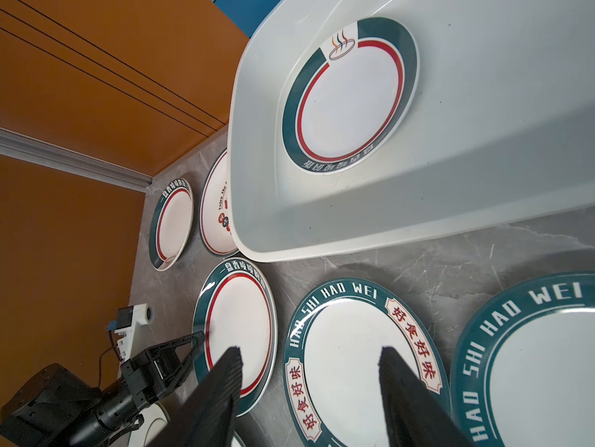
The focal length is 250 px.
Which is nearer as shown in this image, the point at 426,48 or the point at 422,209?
the point at 422,209

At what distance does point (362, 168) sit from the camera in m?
0.30

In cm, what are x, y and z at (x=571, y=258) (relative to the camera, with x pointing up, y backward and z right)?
(-2.4, -17.7, 20.4)

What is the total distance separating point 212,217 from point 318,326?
0.30 metres

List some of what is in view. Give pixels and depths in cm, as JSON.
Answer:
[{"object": "small lettered plate", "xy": [346, 348], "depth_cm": 27.4}]

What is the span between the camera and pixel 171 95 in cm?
51.1

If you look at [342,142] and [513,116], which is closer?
[513,116]

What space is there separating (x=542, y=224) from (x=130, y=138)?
30.93 inches

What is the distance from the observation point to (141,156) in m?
0.72

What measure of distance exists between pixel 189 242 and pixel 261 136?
296mm

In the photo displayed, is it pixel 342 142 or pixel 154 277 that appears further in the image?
pixel 154 277

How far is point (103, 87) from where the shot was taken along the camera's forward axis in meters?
0.49

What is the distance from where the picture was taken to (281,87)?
40.9 centimetres

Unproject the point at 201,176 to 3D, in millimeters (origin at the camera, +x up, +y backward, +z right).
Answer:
(101, -579, -217)

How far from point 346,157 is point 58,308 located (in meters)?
0.76

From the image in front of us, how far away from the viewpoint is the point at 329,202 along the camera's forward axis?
12.83 inches

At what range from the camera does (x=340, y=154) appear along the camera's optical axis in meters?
0.32

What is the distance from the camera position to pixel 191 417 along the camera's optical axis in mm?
65
